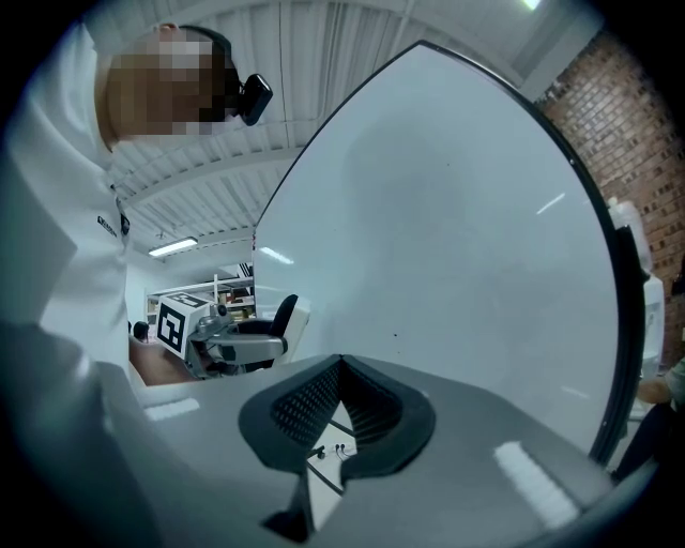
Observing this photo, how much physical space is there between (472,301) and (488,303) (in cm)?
2.0

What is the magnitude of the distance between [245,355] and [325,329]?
22.6 centimetres

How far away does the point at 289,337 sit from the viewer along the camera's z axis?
185 mm

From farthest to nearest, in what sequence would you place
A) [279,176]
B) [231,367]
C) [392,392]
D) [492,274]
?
1. [279,176]
2. [231,367]
3. [492,274]
4. [392,392]

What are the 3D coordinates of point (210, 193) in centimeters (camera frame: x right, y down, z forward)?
(-209.5, -126.9, 195.6)

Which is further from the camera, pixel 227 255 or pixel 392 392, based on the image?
pixel 227 255

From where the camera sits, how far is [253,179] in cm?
199.0

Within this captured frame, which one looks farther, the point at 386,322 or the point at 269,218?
the point at 269,218

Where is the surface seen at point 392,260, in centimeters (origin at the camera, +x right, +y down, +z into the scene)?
(7.8, -2.1, 25.3)

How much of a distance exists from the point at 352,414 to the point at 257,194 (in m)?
3.03

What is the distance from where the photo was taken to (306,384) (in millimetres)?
65

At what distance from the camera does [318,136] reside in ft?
1.50

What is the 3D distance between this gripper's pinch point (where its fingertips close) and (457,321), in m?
0.17

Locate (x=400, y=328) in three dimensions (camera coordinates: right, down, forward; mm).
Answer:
(89, 84, 236)

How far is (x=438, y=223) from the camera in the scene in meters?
0.20

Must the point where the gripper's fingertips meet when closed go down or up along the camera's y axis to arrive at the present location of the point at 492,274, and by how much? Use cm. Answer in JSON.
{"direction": "up", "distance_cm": 5.2}

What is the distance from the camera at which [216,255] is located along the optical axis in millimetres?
3367

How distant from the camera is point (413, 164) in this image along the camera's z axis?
22.5cm

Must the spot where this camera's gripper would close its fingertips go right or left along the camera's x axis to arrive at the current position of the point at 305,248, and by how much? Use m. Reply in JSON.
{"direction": "left", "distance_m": 0.103}

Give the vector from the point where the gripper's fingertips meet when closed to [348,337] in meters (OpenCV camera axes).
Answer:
(0.017, 0.078, 0.212)

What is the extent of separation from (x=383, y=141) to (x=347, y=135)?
0.14 meters

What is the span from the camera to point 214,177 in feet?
5.34

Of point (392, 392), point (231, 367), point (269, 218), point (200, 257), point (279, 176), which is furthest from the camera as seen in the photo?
point (200, 257)

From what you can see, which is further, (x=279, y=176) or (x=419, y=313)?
(x=279, y=176)

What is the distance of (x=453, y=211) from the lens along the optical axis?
18.6 centimetres

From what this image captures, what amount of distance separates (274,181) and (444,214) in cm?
264.6

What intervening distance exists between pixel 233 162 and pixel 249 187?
559 mm
